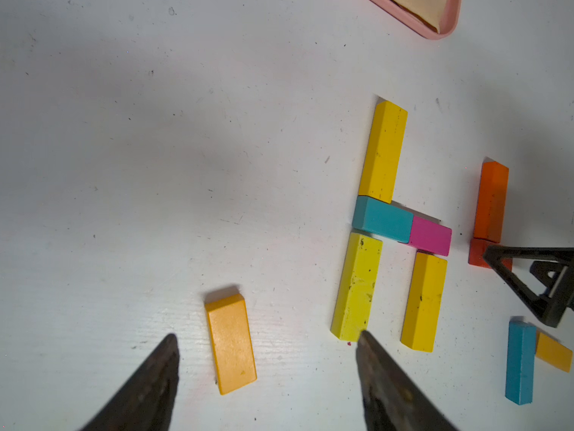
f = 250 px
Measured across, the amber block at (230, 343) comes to 2.8 cm.
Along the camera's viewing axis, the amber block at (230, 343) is 18.6 cm out.
